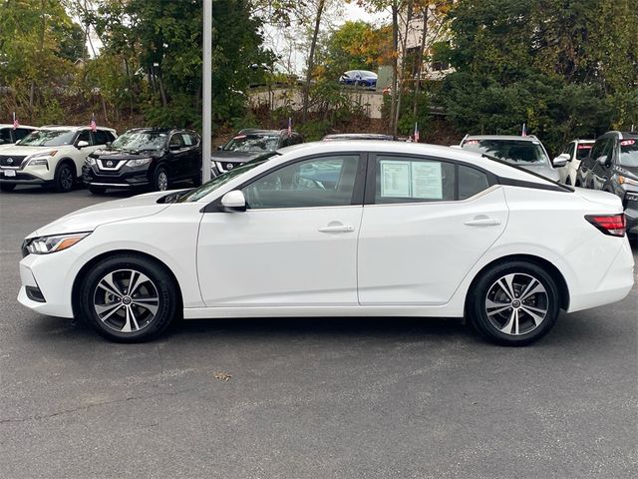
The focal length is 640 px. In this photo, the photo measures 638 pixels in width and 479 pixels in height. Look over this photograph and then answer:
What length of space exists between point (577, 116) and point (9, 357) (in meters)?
17.5

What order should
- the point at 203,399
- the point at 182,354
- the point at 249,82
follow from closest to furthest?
the point at 203,399, the point at 182,354, the point at 249,82

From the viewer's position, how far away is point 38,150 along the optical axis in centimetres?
1560

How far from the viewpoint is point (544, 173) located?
12031 mm

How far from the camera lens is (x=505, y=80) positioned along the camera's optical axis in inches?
793

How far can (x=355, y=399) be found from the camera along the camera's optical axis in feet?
13.4

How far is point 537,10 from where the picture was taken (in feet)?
62.8

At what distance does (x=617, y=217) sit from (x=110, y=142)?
15.0 m

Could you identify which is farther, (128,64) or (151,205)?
(128,64)

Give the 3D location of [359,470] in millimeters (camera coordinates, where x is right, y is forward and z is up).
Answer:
(204, 3264, -1168)

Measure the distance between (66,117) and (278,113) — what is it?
8.99 m

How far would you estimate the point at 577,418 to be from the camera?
3.87 meters

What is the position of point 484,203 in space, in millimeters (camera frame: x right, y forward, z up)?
(1296, 5035, 284)

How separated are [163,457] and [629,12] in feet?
64.5

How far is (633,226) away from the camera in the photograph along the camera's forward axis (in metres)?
8.80

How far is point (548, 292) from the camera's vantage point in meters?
5.05

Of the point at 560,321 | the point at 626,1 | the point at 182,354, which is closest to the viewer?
the point at 182,354

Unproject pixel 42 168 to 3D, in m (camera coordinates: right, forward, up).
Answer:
(-6.57, 15.32, 1.69)

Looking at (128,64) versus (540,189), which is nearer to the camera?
(540,189)

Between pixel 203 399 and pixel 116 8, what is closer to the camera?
pixel 203 399

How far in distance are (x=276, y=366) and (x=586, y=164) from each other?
915 centimetres

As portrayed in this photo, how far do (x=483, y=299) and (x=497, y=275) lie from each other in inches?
8.5

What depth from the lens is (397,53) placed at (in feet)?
70.2
